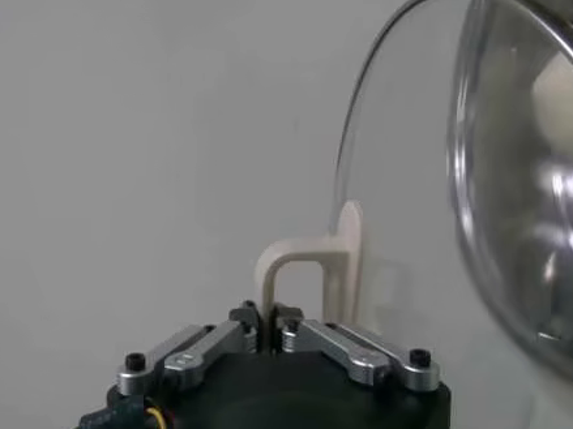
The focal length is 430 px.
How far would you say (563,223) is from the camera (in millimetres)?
302

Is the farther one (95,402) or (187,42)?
(95,402)

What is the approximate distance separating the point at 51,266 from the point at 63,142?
147 mm

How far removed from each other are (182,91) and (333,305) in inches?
12.77

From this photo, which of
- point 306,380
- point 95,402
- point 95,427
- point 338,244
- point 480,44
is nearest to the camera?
point 95,427

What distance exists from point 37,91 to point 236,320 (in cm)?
40.5

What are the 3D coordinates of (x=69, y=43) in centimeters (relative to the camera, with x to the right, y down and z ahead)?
(-24.0, -18.9, 44.9)

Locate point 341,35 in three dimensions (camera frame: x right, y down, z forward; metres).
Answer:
(0.057, -0.191, 0.463)

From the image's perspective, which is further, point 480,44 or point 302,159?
point 302,159

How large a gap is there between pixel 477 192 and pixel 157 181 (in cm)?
32.3

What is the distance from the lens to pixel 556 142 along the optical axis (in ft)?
0.910

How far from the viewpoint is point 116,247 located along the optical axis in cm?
48.3

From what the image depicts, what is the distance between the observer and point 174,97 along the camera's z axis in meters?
0.463

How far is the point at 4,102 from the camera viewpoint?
0.453 m

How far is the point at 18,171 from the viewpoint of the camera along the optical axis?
46.4 centimetres

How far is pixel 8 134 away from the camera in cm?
45.8

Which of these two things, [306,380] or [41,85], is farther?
[41,85]

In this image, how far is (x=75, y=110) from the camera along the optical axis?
458mm

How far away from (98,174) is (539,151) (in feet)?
1.367

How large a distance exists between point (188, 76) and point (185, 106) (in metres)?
0.032

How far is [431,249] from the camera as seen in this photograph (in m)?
0.502

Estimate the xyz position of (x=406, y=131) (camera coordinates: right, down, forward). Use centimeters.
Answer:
(12.9, -9.1, 48.2)

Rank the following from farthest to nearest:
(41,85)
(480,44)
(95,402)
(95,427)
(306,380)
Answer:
(95,402), (41,85), (480,44), (306,380), (95,427)
